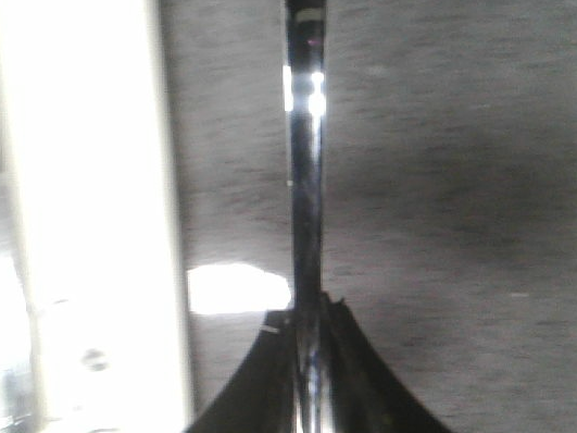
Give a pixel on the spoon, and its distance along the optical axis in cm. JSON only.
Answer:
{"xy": [303, 162], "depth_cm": 11.2}

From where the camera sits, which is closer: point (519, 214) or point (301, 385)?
point (301, 385)

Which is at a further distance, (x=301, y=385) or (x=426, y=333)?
(x=426, y=333)

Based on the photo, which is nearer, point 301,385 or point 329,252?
point 301,385

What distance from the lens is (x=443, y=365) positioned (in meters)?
0.23

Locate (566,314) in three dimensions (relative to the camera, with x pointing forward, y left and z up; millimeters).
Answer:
(227, -117, -41)

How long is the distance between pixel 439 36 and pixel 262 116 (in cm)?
8.0

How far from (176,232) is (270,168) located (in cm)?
4.8

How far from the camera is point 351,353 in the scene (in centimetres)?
9.2

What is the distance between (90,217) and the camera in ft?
0.75

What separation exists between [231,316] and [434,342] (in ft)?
0.29

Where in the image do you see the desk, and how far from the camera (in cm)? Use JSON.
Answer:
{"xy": [477, 172], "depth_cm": 22.1}

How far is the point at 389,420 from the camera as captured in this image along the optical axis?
7.3 centimetres

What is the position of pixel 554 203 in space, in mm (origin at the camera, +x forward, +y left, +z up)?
(222, -111, 5)

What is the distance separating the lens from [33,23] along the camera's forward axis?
0.721ft

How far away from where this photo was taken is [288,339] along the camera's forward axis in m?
0.10

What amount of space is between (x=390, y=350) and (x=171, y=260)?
0.10 m

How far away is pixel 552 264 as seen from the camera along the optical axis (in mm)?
225

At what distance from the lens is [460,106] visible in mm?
219
